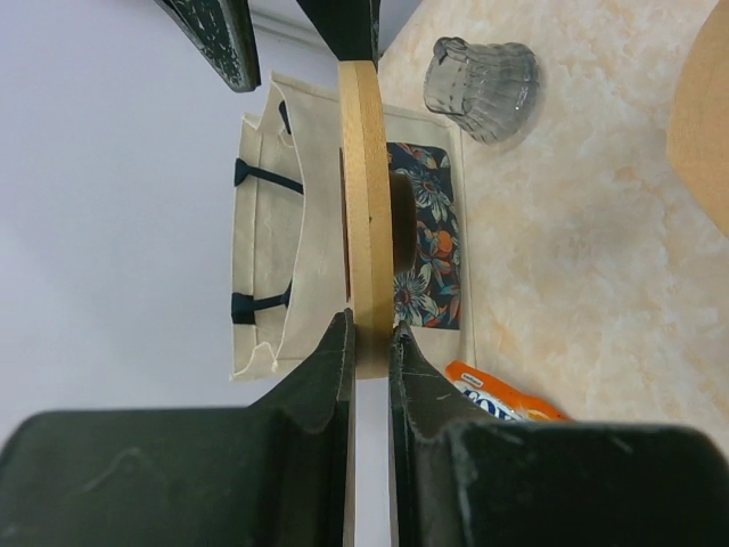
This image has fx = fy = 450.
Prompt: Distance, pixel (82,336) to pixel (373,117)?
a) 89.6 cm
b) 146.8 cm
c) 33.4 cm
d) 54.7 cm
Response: d)

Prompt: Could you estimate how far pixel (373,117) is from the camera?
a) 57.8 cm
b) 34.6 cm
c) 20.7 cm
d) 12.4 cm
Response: d)

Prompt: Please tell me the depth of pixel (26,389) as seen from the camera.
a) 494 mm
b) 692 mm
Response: a)

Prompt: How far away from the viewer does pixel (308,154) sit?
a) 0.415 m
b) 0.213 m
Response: a)

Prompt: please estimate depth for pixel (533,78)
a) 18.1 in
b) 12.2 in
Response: a)

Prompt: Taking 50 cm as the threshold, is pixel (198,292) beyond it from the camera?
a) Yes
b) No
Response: a)

